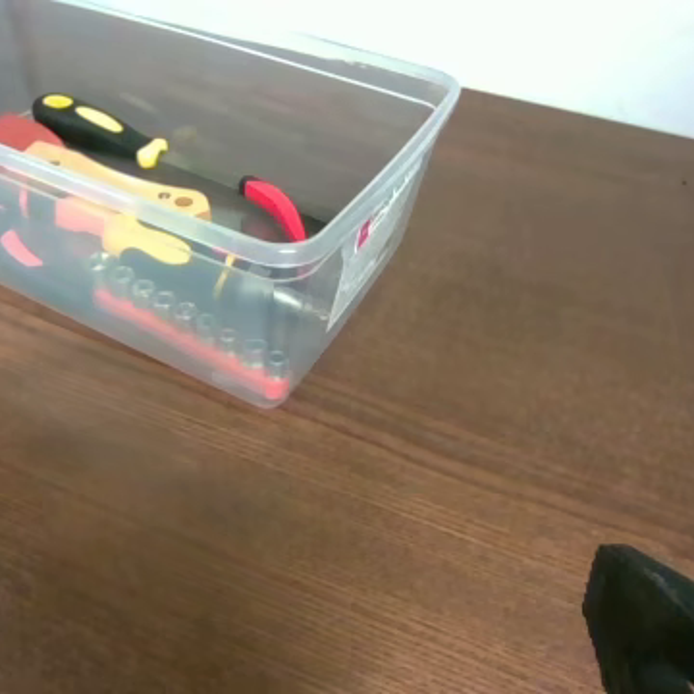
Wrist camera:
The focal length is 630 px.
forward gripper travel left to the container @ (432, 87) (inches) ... 10.8
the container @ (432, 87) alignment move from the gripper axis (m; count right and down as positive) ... [0.075, -0.058]
